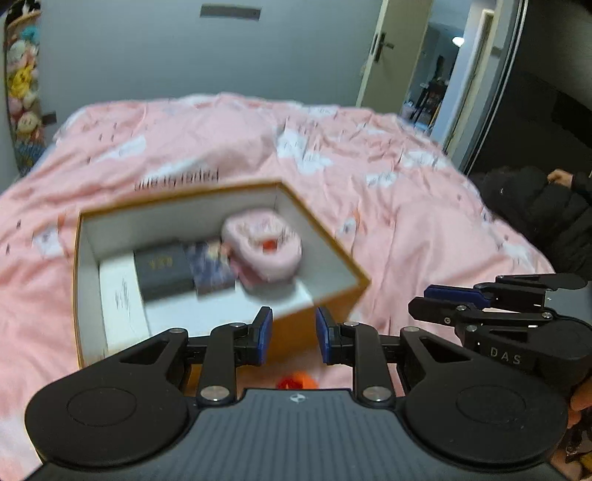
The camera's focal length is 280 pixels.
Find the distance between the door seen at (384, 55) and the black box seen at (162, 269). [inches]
84.3 in
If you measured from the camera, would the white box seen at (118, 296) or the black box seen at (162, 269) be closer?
the white box
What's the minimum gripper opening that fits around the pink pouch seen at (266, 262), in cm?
10.7 cm
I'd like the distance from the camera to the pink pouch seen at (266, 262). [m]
0.350 m
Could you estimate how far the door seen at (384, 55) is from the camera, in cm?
164.2 cm
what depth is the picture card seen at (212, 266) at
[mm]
367 mm
